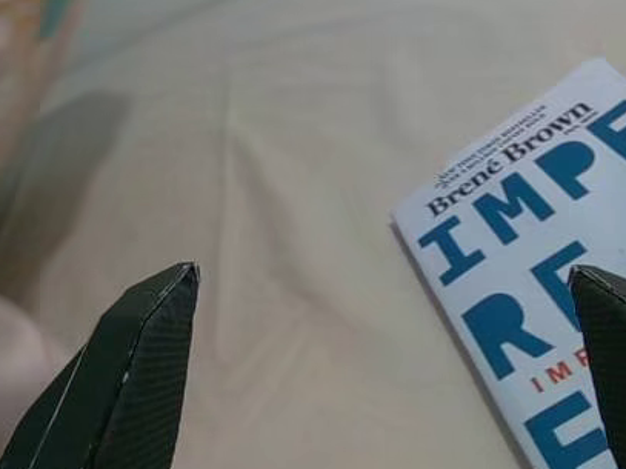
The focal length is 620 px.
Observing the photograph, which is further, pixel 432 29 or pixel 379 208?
pixel 432 29

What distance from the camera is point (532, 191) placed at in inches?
12.11

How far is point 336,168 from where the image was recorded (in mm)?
457

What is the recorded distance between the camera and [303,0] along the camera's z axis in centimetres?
79.4

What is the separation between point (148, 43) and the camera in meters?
0.882

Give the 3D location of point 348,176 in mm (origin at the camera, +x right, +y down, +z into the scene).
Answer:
(25, -42, 441)

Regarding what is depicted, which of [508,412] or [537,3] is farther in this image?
[537,3]

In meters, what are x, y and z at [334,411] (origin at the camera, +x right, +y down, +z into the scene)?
(0.010, 0.081, 0.291)

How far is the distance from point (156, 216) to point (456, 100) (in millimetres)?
258

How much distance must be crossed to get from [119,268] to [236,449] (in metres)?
0.215

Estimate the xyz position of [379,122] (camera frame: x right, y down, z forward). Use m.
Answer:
(0.052, -0.089, 0.483)

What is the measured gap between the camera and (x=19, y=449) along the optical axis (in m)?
0.071

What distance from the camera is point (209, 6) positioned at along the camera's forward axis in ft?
2.920

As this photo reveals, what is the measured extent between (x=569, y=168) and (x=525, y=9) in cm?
28.6

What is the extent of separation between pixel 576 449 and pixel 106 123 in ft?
2.180

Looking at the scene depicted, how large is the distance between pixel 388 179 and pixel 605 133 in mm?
146

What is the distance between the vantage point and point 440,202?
13.60 inches

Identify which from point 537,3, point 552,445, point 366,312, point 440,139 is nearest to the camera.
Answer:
point 552,445

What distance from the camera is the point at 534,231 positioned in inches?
11.46

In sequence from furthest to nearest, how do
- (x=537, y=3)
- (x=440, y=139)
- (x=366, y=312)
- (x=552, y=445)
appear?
1. (x=537, y=3)
2. (x=440, y=139)
3. (x=366, y=312)
4. (x=552, y=445)

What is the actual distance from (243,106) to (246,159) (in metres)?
0.109

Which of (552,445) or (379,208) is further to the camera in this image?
(379,208)

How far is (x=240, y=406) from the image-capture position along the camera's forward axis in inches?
12.57
